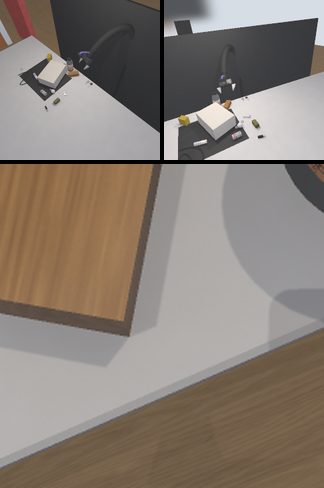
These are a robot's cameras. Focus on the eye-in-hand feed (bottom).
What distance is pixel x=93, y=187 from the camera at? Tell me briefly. Around 5.8 in.
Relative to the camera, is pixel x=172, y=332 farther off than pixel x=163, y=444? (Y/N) N.
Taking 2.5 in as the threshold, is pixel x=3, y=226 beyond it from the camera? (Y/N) Y.
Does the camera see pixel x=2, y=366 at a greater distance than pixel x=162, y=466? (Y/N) N.
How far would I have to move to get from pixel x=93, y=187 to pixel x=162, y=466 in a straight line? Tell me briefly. Approximately 25.8 in.
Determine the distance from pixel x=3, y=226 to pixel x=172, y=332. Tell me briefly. roughly 2.0 in
